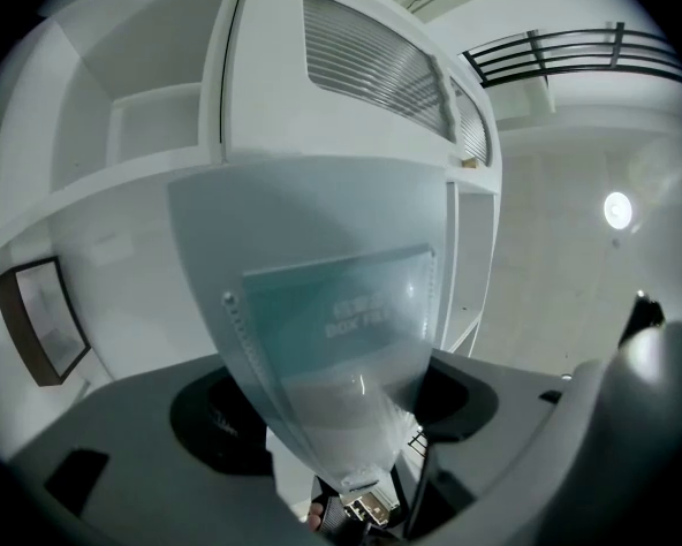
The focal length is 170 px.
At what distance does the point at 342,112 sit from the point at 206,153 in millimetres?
101

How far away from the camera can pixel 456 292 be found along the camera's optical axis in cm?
56.5

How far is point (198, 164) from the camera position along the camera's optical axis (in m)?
0.077

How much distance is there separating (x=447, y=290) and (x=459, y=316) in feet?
0.996

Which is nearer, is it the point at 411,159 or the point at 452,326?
the point at 411,159

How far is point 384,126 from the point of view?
123 millimetres

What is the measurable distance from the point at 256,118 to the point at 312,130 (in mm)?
38

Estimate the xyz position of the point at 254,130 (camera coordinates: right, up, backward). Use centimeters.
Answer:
(-5.2, 8.4, -7.8)

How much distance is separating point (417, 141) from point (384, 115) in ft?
0.172

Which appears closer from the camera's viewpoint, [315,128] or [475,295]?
[315,128]

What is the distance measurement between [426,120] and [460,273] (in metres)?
0.526

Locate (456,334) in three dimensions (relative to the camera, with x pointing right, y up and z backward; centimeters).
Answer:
(32.9, -17.9, -43.4)

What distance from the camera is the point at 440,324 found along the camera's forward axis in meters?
0.330

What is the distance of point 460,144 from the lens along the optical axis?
0.201 meters

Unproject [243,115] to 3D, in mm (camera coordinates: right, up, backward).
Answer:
(-58, 93, -72)

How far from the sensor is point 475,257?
487 millimetres

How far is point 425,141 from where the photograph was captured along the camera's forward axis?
15.7 cm

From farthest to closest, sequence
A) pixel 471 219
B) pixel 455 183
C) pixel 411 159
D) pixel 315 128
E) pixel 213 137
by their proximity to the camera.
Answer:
pixel 471 219 → pixel 455 183 → pixel 411 159 → pixel 315 128 → pixel 213 137

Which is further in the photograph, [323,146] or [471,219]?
[471,219]

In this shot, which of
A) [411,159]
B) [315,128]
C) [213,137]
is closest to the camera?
[213,137]

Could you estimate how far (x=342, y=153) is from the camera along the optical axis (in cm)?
11.1

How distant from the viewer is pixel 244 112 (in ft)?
0.233

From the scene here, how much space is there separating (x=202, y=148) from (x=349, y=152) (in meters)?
0.102
